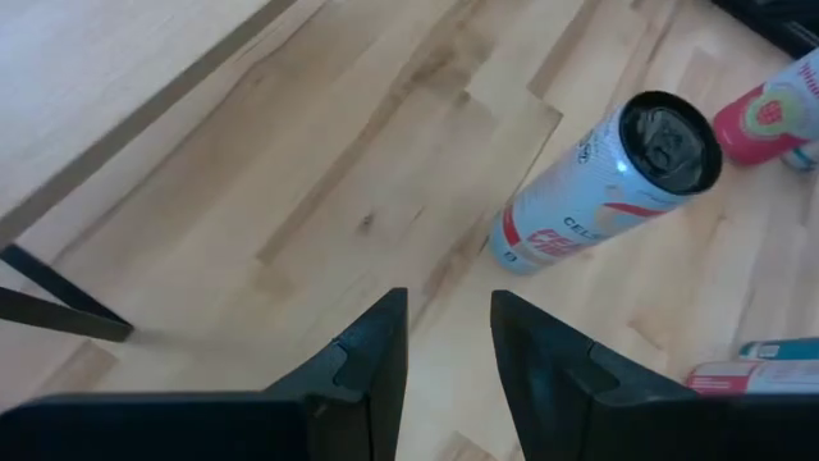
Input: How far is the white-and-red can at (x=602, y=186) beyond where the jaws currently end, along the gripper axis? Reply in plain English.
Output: Looks like 0.10 m.
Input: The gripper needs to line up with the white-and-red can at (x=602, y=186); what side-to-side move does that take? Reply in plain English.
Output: Just about 0.08 m to the right.
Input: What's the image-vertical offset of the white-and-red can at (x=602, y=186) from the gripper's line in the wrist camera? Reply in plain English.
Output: 0.01 m up relative to the gripper axis.
